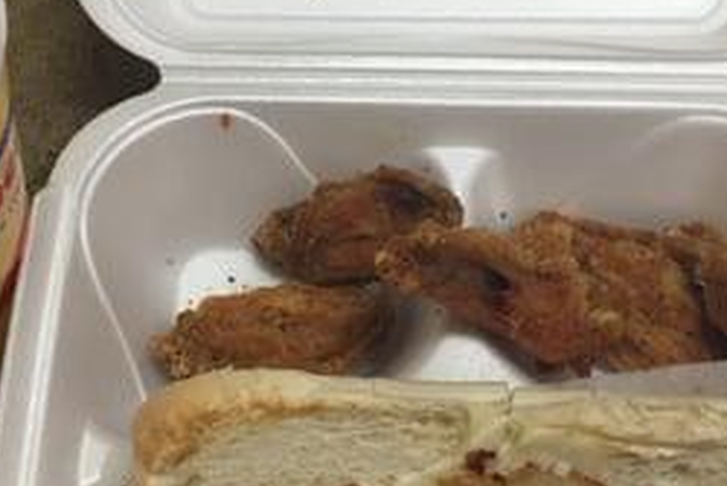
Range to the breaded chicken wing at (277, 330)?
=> approximately 62.1 cm
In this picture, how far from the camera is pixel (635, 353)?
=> approximately 60.9 cm
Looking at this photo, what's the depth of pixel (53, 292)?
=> approximately 58.2 cm
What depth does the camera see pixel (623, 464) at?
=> approximately 56.6 cm
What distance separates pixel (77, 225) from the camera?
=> approximately 59.8 cm
